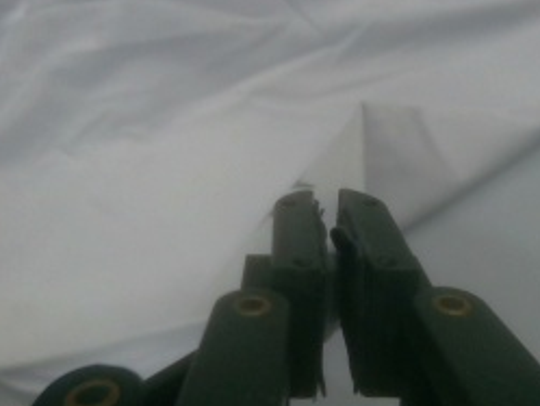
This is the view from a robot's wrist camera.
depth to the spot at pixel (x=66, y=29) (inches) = 8.3
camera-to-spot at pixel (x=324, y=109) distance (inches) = 7.3
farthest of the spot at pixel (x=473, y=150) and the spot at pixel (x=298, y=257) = spot at pixel (x=473, y=150)
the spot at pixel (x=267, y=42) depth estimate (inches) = 7.9
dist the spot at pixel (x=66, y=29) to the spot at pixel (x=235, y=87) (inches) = 3.3
